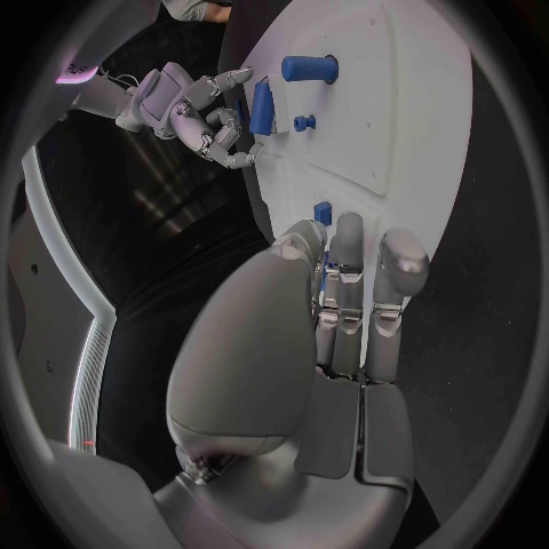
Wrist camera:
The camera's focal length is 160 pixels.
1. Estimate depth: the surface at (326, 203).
About 16.1 cm.
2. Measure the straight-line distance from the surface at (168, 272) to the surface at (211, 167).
It's about 76.9 cm.
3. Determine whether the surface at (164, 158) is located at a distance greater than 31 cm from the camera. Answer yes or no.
Yes.
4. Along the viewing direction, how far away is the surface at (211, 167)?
Roughly 86.7 cm from the viewpoint.
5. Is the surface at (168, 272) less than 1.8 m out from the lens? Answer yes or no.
Yes.
